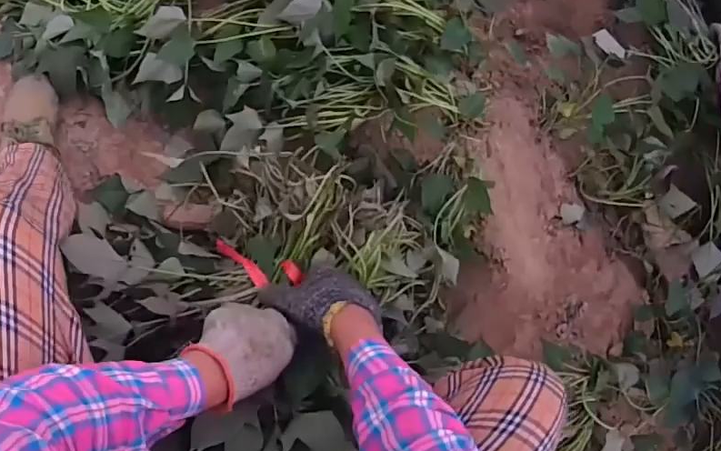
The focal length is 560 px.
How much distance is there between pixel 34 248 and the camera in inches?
14.65

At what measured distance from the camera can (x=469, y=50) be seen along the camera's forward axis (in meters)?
0.808

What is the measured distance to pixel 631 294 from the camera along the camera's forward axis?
2.815ft

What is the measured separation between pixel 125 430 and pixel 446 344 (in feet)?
1.860

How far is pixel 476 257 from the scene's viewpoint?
0.834 metres

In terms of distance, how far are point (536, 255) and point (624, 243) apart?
21.5 centimetres

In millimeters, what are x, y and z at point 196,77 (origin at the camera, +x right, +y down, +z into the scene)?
(-267, -246, 873)

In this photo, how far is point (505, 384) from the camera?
445 millimetres

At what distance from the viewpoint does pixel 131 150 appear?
2.625 feet

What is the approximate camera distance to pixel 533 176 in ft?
2.785

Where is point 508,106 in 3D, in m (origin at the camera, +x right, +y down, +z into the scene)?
(0.243, -0.181, 0.858)

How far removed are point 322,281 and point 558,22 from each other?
0.795 meters

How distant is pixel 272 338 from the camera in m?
0.527

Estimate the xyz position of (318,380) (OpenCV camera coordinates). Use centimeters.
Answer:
(-4.0, 16.9, 59.3)

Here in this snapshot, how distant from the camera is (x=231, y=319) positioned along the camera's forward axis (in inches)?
20.22
